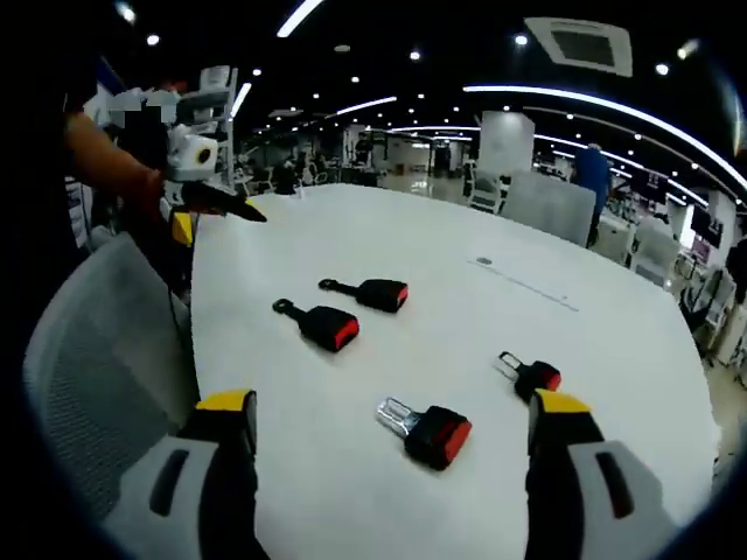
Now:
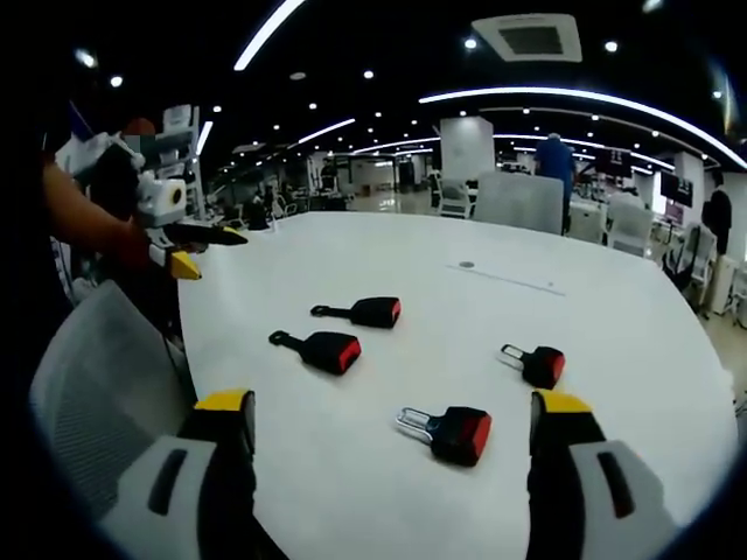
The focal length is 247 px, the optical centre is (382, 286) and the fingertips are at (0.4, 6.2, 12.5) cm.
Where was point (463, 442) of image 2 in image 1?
[437, 444]
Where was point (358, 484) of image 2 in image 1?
[331, 468]
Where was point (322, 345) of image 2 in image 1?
[322, 320]
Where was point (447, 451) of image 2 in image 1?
[421, 450]
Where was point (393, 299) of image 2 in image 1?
[401, 284]
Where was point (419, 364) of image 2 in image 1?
[414, 355]
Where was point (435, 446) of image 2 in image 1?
[409, 443]
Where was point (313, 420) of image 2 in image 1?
[301, 395]
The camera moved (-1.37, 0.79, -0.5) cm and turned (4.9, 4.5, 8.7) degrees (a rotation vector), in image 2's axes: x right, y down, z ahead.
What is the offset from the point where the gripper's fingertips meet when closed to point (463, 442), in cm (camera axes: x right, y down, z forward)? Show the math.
In image 1: (437, 444)
Lens distortion: too large to triangulate
Estimated depth ~ 16.1 cm
Right of the camera ~ 6.5 cm
Down from the camera ~ 12.6 cm
From the fingertips = (right, down, depth) - fingertips = (6.5, 12.6, 16.1) - (0.4, 6.2, 12.5) = (6.1, 6.4, 3.6) cm
Between the fingers? no
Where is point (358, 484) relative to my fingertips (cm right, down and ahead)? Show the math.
In image 1: (331, 468)
Lens distortion: too large to triangulate
Estimated depth ~ 15.6 cm
Right of the camera ~ -2.0 cm
Down from the camera ~ 16.6 cm
From the fingertips = (right, down, depth) - fingertips = (-2.0, 16.6, 15.6) - (0.4, 6.2, 12.5) = (-2.4, 10.4, 3.1) cm
Between the fingers? no
